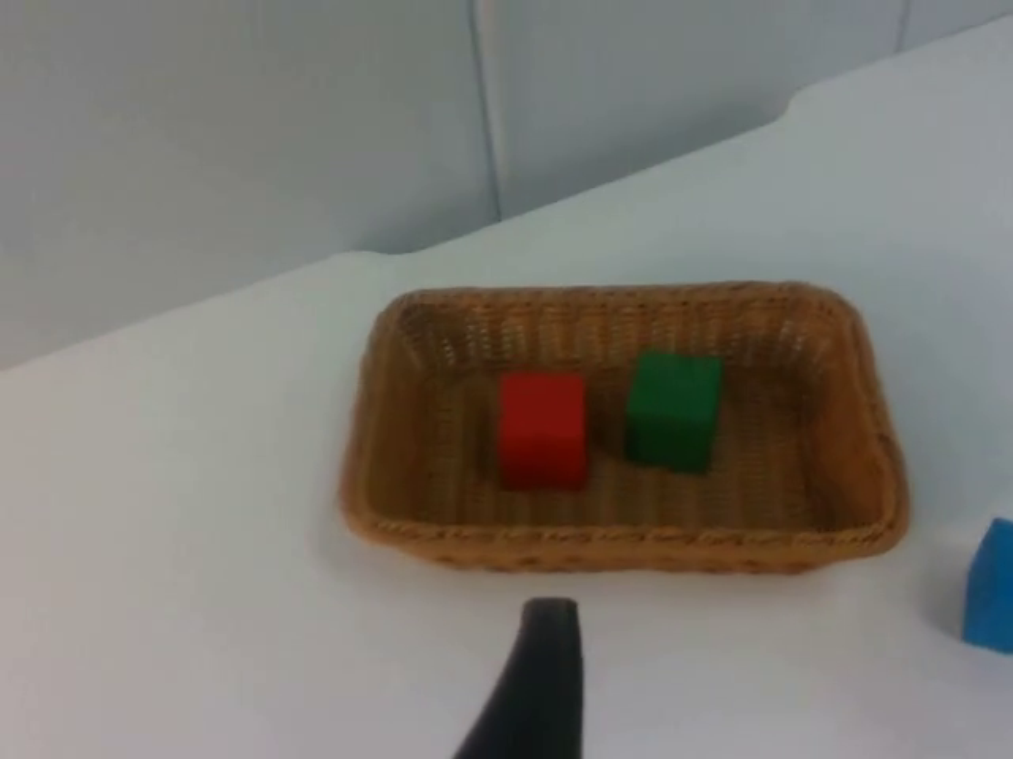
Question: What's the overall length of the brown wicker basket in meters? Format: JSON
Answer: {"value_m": 0.29}

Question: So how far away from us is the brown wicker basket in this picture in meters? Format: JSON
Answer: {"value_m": 0.57}

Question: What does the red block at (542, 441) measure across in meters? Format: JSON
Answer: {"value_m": 0.05}

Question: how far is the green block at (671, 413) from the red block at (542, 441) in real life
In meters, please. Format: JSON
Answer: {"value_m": 0.07}

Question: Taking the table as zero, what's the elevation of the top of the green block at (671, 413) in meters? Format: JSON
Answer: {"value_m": 0.06}

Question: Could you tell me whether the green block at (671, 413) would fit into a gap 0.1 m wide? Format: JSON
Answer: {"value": true}

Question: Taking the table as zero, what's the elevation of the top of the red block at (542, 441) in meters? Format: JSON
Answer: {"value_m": 0.06}

